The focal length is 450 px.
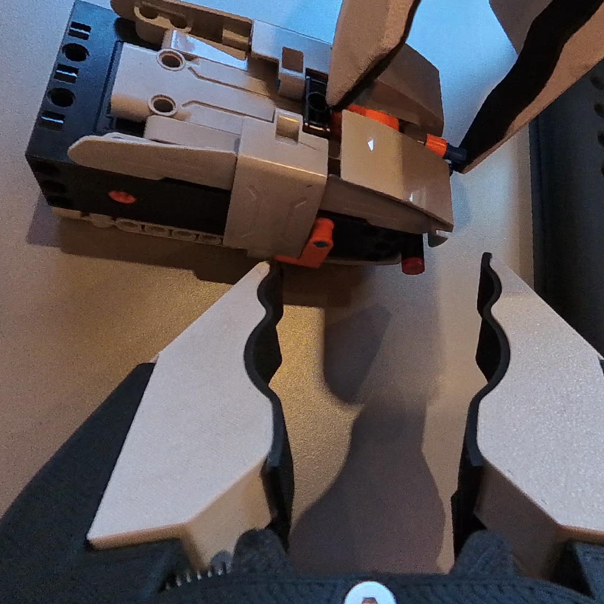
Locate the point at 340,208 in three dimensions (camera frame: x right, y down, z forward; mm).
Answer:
(13, -27, 131)

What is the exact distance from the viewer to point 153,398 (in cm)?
9.0

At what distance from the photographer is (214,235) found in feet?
0.49

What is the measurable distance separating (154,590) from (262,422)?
0.03m

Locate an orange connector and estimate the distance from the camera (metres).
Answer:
(319,243), 0.139 metres

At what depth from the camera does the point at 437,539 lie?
143 millimetres

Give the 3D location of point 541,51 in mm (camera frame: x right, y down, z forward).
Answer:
(72, -75, 122)

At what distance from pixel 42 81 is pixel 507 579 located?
0.20m

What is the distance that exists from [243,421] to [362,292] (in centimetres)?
9.8

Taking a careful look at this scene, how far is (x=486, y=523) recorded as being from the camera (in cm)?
6.9

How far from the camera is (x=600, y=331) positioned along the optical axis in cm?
16.3

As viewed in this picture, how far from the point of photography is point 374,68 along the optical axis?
0.379 feet

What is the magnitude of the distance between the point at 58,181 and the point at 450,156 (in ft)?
0.38

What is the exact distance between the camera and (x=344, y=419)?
5.95 inches

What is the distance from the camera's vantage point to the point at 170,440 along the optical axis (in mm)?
80
